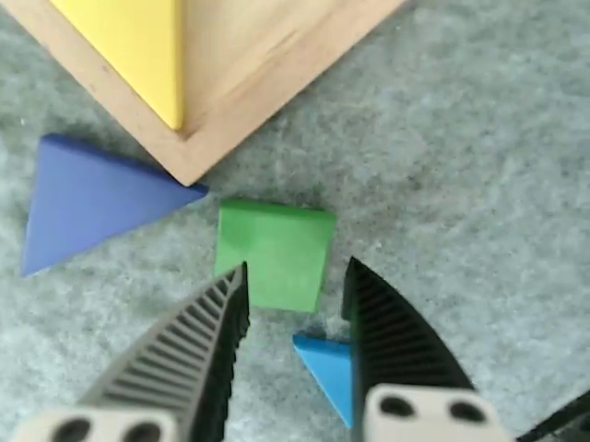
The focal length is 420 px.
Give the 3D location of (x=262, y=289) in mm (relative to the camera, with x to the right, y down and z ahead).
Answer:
(-11, 23, 141)

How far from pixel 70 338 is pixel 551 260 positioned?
17.8 centimetres

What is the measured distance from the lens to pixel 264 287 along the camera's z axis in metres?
0.141

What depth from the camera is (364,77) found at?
122 mm

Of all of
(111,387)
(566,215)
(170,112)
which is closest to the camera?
(111,387)

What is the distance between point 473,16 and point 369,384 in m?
0.102

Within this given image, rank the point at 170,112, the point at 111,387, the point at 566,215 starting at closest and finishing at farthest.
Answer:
the point at 111,387, the point at 170,112, the point at 566,215

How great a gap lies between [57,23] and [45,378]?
5.17 inches

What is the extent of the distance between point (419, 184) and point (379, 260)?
0.030 meters

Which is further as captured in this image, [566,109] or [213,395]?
[566,109]

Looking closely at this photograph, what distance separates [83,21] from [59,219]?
2.26 inches

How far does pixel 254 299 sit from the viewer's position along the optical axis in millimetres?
143

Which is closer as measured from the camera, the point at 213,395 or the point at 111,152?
the point at 213,395

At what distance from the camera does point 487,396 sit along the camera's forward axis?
0.579 feet

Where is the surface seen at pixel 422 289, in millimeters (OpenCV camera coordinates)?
(47, 25, 152)

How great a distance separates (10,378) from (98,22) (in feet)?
0.461

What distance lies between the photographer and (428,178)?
13.5cm

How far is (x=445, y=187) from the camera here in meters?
0.136

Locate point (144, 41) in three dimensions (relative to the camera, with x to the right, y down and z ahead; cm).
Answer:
(-3.9, -4.7, 10.9)

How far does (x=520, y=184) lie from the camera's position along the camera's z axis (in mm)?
136

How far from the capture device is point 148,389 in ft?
0.263

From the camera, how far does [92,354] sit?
0.523 feet
